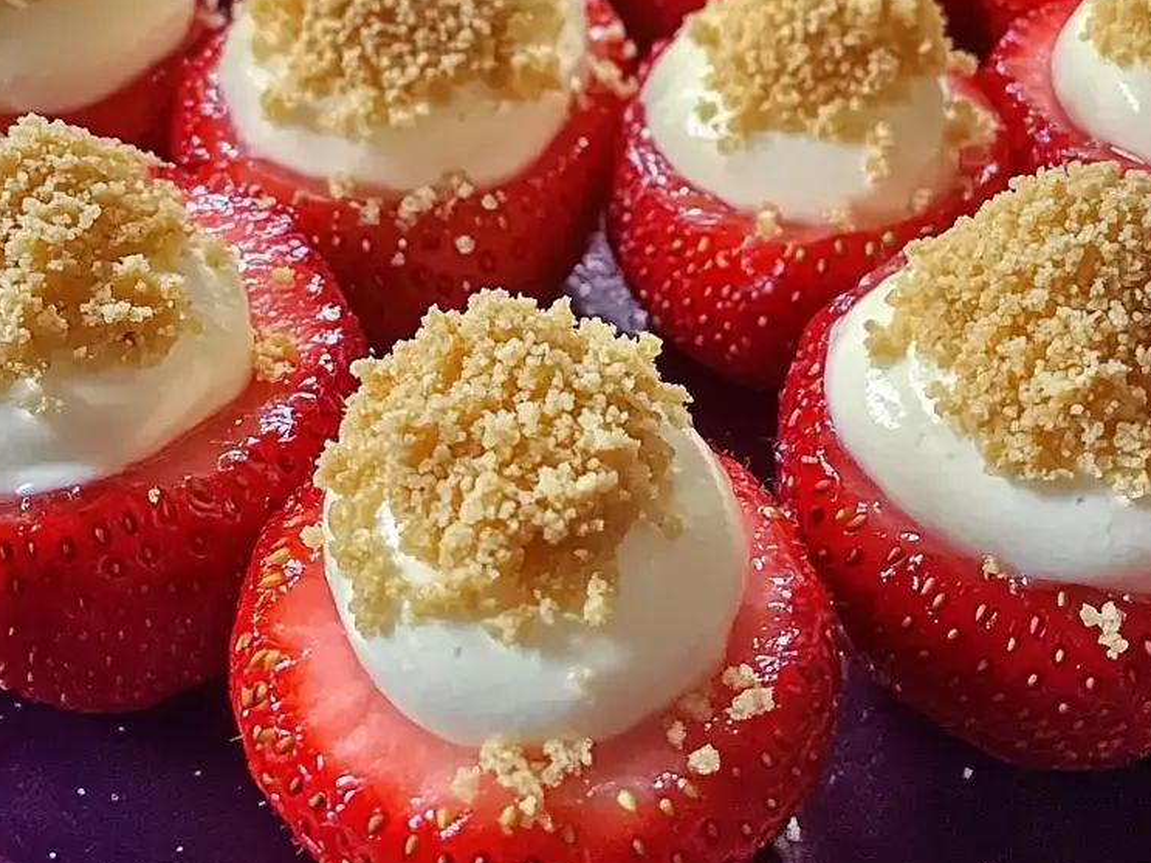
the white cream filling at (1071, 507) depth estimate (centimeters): 21
